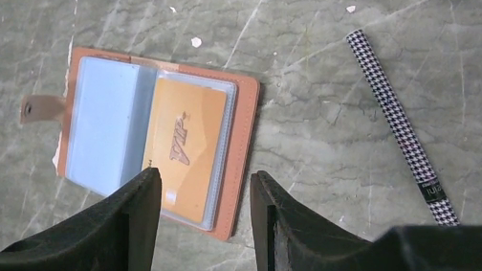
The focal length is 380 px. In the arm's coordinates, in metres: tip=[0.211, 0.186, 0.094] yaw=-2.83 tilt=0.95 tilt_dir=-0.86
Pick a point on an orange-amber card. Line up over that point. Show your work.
Orange-amber card: at (187, 111)
Spot straight below the gripper: (282, 155)
Error right in the image ≈ -0.059 m
Error up in the image ≈ 0.025 m
Image right, in the arm's axes = (cos(yaw), sin(yaw)) = (cos(-2.83), sin(-2.83)) = (-0.952, -0.307)
Image up, in the arm's axes = (-sin(yaw), cos(yaw)) = (0.307, -0.952)
Move = error right · image right + error up · image up = -0.059 · (-0.952, -0.307) + 0.025 · (0.307, -0.952) = (0.064, -0.006) m
Goal = tip + move = (0.211, 0.186) + (0.064, -0.006) = (0.275, 0.180) m
Distance to move = √(0.064² + (-0.006)²) = 0.064 m
Lined up before the move (within 0.02 m)? 0.064 ≥ 0.02, so no
